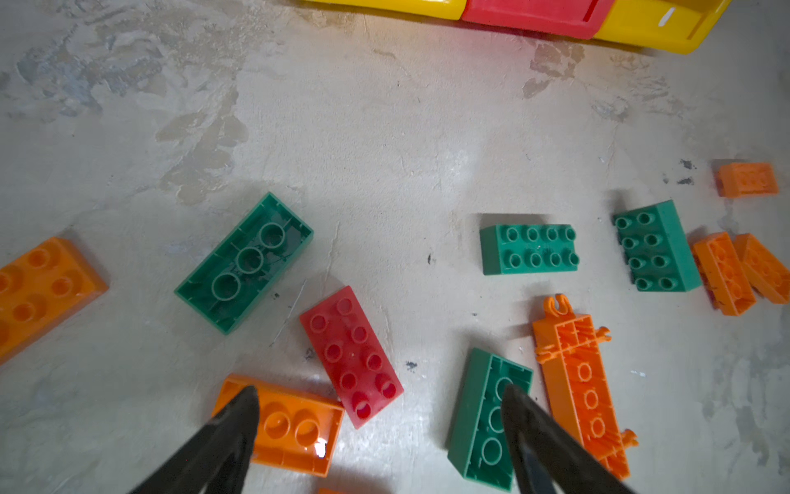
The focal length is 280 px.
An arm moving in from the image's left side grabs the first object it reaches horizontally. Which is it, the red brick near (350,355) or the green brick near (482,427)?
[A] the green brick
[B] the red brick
[B] the red brick
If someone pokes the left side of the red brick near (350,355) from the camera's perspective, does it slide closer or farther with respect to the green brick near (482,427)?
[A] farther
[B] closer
[B] closer
